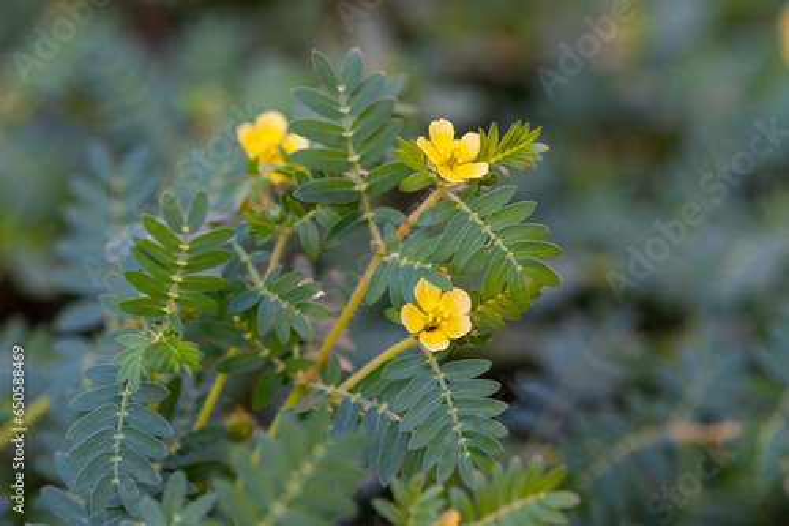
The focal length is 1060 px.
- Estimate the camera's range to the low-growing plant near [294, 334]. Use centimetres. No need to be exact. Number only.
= 19
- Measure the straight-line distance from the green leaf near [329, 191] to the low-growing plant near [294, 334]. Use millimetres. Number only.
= 26
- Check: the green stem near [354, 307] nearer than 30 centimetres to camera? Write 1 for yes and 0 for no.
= 1
